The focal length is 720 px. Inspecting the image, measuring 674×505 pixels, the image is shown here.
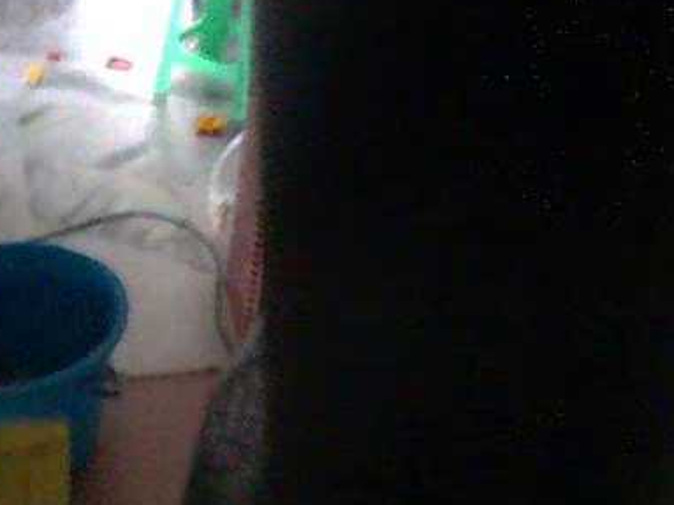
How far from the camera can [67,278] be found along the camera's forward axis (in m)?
0.91

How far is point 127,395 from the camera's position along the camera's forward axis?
3.319ft

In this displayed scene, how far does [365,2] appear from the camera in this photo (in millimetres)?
56

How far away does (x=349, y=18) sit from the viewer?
0.186ft

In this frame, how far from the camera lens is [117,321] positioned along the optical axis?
33.02 inches

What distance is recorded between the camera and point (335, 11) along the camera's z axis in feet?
0.18

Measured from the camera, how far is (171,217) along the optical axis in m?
1.35

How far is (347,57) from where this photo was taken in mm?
58
